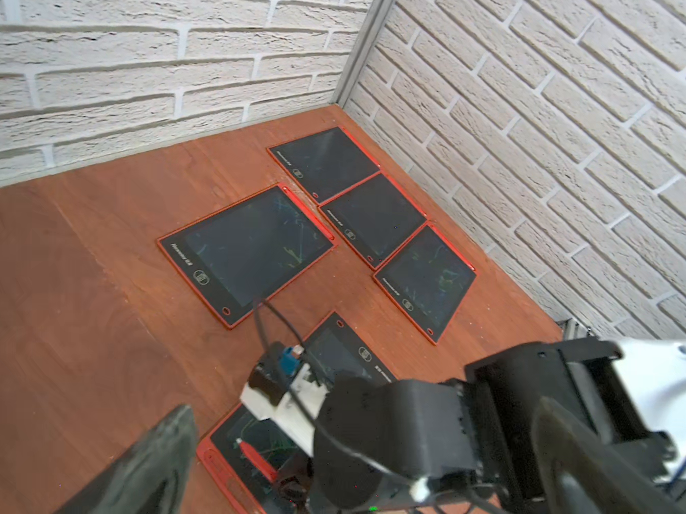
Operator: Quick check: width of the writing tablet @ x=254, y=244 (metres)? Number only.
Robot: 0.141
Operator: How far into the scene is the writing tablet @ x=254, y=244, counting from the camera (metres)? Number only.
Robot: 0.494
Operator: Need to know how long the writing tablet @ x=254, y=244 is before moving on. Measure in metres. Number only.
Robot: 0.210
